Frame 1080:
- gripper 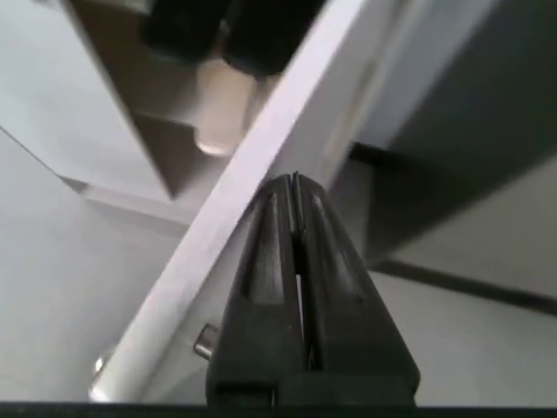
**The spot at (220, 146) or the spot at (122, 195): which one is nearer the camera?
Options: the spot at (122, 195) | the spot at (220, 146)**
the spot at (220, 146)

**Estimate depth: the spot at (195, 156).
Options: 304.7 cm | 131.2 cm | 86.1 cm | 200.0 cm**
86.1 cm

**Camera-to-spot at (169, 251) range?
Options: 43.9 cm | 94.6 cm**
94.6 cm

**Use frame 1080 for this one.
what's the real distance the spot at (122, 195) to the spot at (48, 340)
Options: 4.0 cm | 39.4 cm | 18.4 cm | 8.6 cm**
39.4 cm

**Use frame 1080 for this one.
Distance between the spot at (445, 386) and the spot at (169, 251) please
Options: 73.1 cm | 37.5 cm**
73.1 cm

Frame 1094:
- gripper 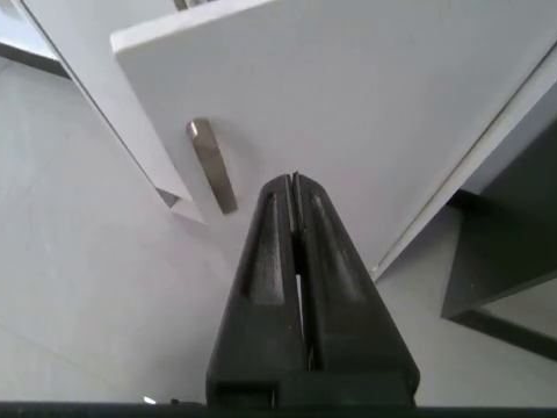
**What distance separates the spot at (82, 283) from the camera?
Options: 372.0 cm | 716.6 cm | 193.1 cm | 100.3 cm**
100.3 cm

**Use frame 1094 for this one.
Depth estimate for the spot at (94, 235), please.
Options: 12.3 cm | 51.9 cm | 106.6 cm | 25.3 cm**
106.6 cm

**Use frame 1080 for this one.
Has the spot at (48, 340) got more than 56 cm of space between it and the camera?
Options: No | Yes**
Yes

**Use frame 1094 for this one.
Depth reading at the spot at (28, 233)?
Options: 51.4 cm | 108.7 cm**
108.7 cm

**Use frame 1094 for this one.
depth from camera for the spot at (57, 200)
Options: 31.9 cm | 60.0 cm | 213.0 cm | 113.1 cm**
113.1 cm

